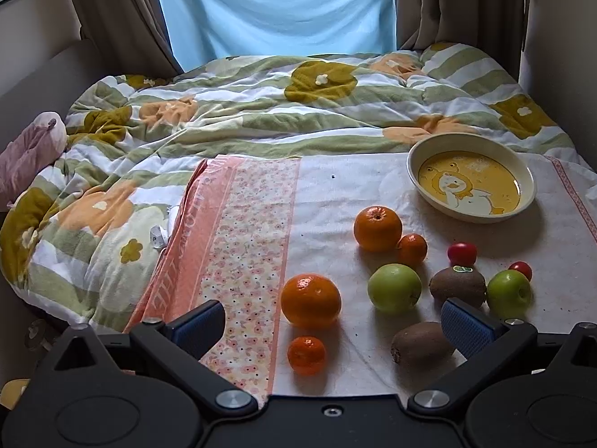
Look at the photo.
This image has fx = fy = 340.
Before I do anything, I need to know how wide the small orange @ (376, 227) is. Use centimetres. approximately 5.8 centimetres
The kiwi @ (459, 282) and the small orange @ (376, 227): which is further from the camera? the small orange
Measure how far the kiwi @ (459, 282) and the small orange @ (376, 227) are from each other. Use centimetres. approximately 11.6 centimetres
